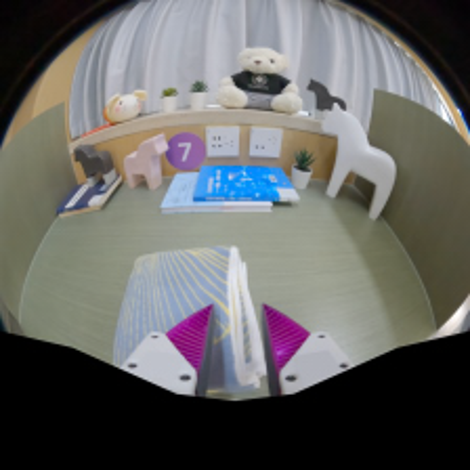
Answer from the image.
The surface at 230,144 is 3.9 inches above the table.
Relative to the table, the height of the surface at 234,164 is 1.4 inches.
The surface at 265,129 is 5.8 inches above the table.
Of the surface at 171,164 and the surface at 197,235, the surface at 197,235 is lower.
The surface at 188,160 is 2.0 inches above the table.
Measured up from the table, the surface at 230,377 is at 0.7 inches.
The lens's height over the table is 9.5 inches.
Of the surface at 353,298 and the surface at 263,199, the surface at 353,298 is lower.
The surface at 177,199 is 0.6 inches above the table.
